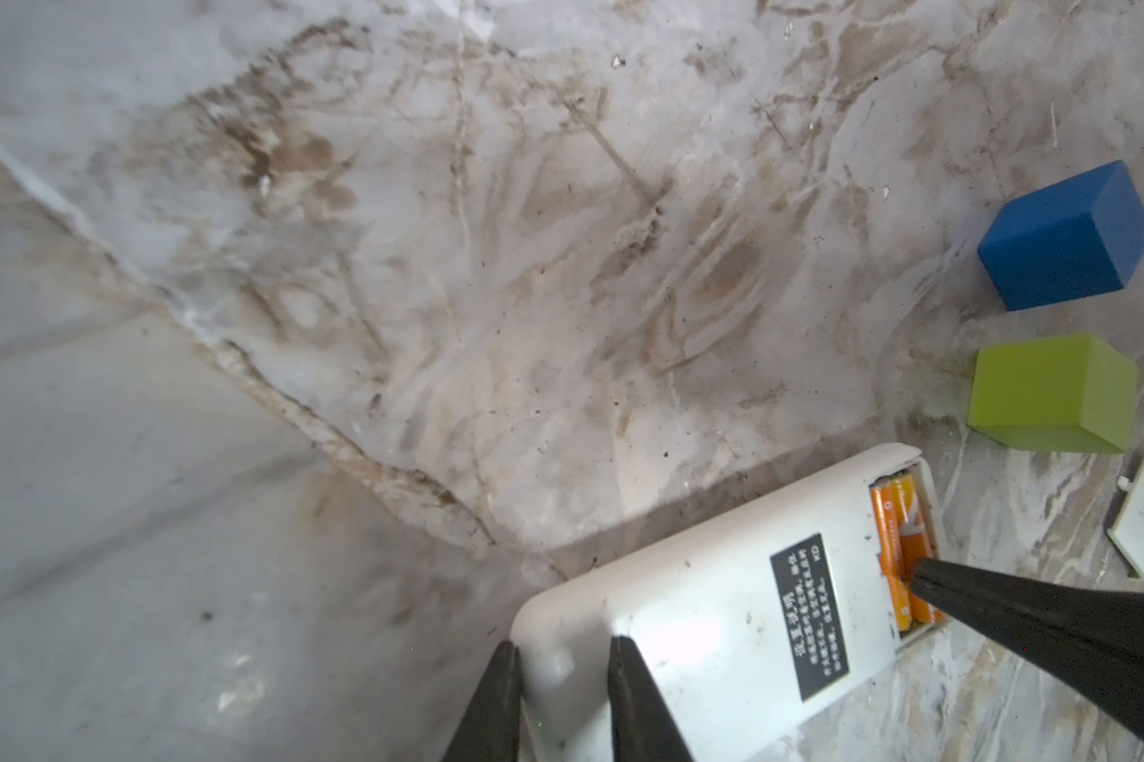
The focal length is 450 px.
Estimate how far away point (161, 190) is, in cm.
8.7
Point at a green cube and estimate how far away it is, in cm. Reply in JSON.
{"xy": [1053, 388], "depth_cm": 14.5}
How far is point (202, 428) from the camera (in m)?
0.088
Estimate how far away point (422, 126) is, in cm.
10.3
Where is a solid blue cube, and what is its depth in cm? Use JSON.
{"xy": [1061, 248], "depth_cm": 15.1}
